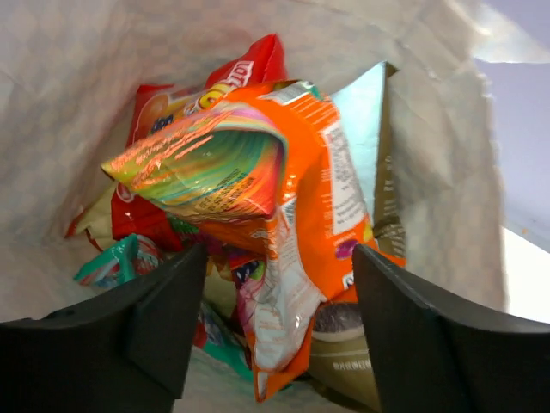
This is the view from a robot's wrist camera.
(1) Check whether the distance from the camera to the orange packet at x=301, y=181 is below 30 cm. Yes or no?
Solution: Yes.
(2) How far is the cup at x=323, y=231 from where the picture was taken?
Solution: I'd need a view that shows the cup, and this one doesn't.
